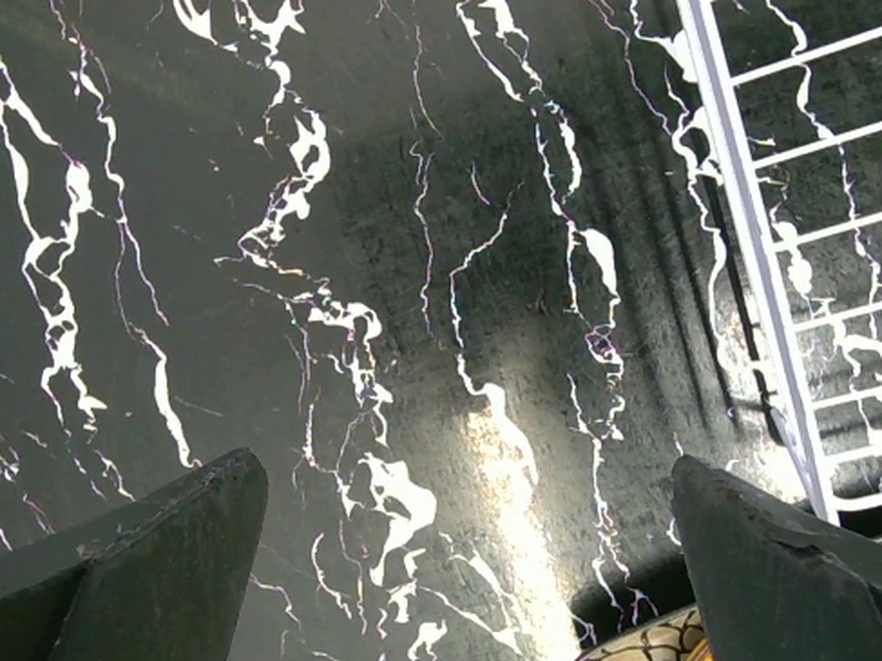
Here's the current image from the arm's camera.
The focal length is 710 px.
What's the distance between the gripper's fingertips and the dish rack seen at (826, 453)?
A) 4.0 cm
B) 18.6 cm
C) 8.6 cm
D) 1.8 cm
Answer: B
